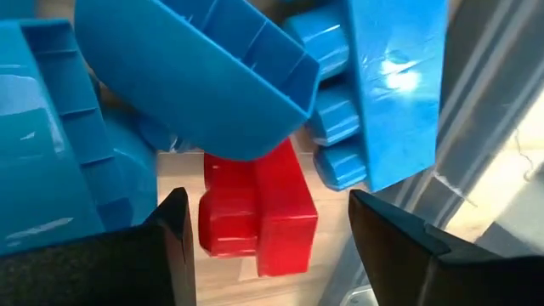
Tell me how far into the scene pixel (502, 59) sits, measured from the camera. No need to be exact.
around 0.16 m

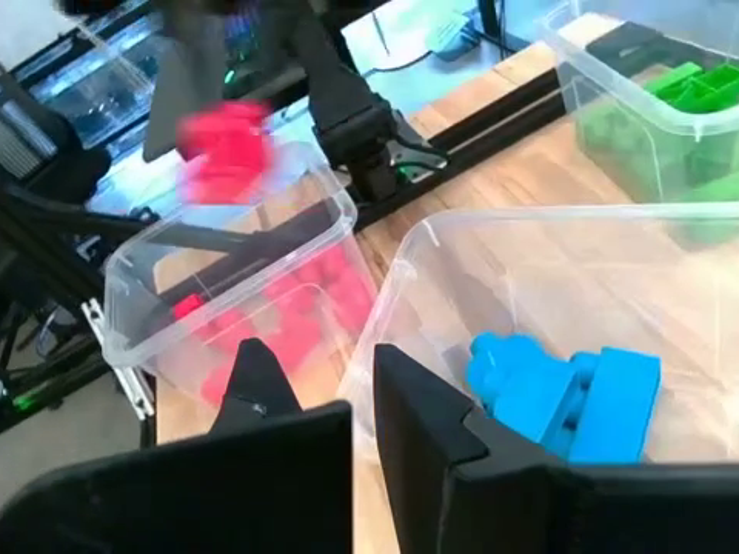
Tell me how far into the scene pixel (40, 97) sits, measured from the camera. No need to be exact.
around 2.65 m

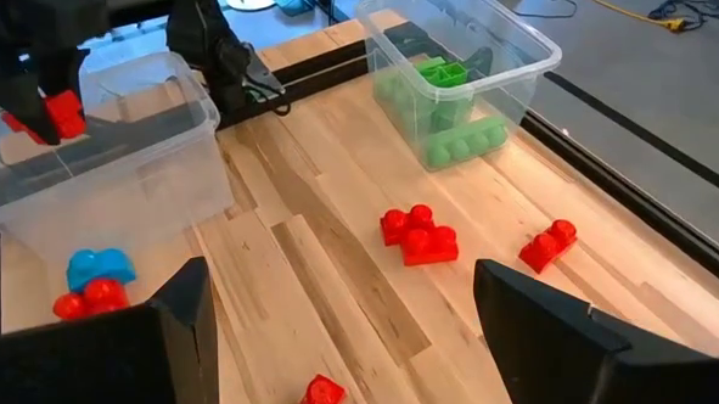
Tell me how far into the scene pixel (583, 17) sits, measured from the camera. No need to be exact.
around 2.47 m

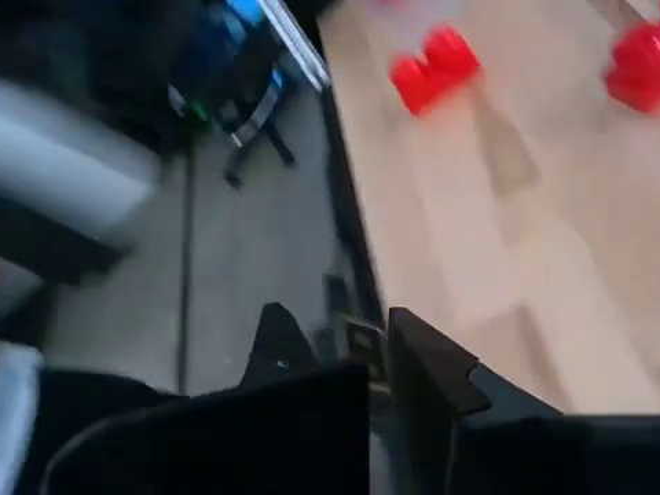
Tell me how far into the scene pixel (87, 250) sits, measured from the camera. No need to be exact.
around 2.85 m

